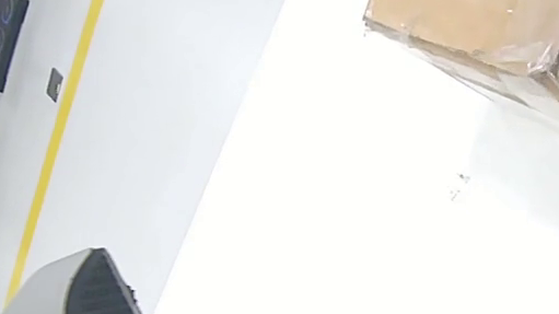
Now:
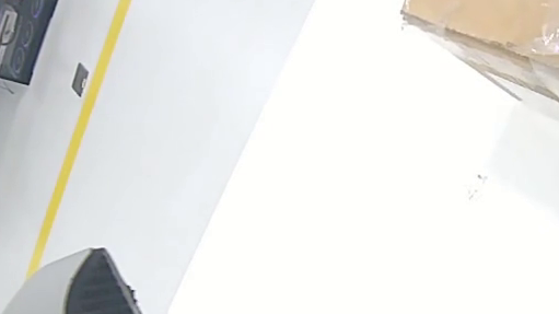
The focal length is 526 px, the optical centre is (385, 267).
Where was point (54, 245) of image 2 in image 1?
[36, 254]
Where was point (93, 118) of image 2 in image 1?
[69, 123]
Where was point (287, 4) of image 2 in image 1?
[261, 2]
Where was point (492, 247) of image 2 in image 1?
[473, 253]
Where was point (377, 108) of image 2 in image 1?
[351, 113]
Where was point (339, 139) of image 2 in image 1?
[314, 146]
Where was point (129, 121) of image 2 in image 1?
[107, 126]
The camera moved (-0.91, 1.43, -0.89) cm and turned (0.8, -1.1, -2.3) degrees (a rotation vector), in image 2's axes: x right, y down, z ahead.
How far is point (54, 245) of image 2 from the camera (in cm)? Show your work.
Match in image 1: (36, 254)
Lens distortion: too large to triangulate
Estimated depth ≈ 226.7 cm
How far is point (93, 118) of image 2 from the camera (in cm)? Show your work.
Match in image 1: (69, 123)
Lens distortion: too large to triangulate
Estimated depth ≈ 210.3 cm
